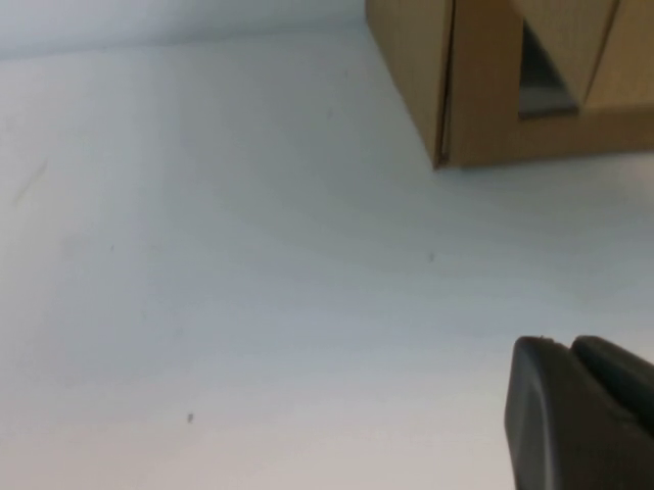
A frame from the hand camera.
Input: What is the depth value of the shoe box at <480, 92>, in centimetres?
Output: Along the camera's viewing axis, the shoe box at <480, 92> is 41.4 centimetres out.
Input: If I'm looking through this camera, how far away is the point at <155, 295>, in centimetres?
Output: The point at <155, 295> appears at a camera distance of 36.7 centimetres.
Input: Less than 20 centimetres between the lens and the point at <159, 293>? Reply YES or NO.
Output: NO
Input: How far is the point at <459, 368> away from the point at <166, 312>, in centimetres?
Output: The distance from the point at <459, 368> to the point at <166, 312> is 16.5 centimetres.
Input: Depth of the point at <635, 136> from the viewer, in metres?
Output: The range from the camera to the point at <635, 136> is 0.445 metres.
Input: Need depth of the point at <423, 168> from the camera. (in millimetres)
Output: The point at <423, 168> lies at roughly 457 millimetres from the camera.
